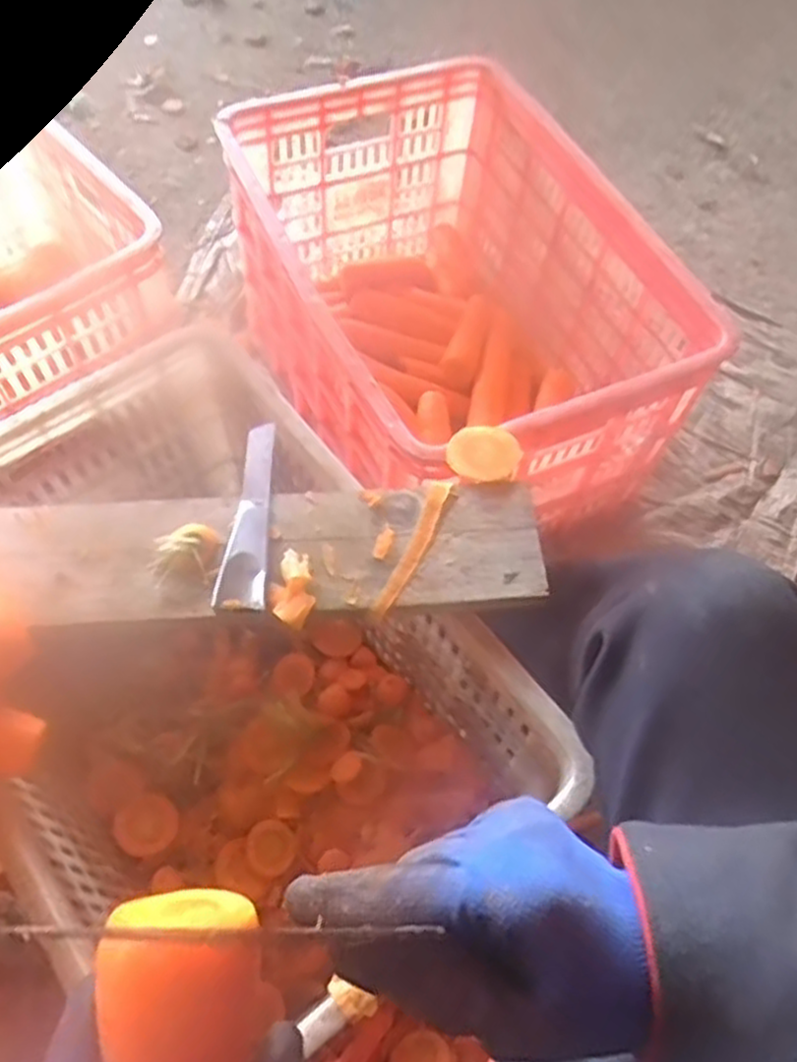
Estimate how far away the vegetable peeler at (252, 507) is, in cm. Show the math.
Opposite edges: (253, 428), (238, 610)
True size ≈ 13.8 cm
Size in pixels = √((253 - 238)² + (610 - 428)²) = 183 px
Focal length ≈ 790 px
Distance = focal length × true size / size in pixels = 790 × 13.8 / 183 = 59.6 cm
